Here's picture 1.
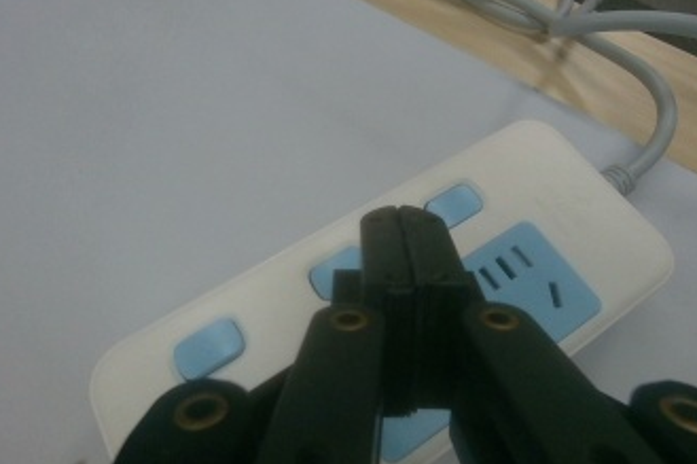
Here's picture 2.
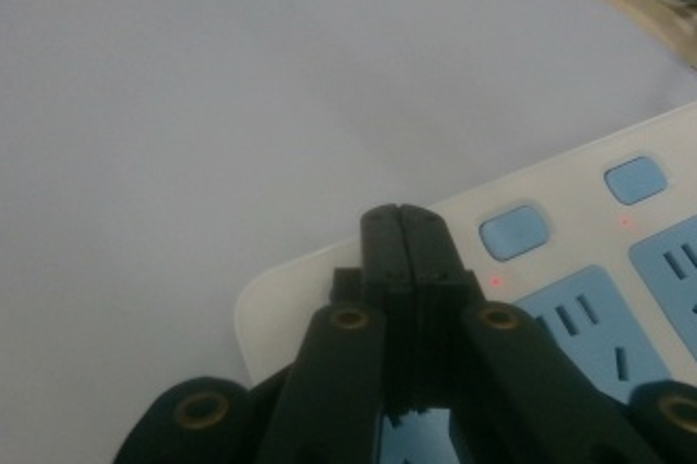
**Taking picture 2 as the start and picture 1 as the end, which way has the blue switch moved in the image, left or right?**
left

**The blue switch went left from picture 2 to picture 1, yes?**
yes

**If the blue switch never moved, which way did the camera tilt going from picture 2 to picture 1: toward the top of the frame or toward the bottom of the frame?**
toward the top of the frame

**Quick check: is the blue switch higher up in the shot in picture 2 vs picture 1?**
yes

